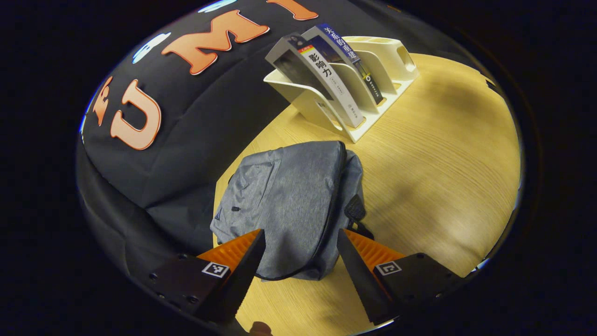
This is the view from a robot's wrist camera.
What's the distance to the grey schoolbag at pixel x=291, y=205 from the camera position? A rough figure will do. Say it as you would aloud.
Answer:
twenty centimetres
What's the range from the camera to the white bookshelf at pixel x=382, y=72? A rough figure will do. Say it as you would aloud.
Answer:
twenty-one centimetres
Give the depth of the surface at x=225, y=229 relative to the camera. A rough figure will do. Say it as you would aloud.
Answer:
thirty-two centimetres
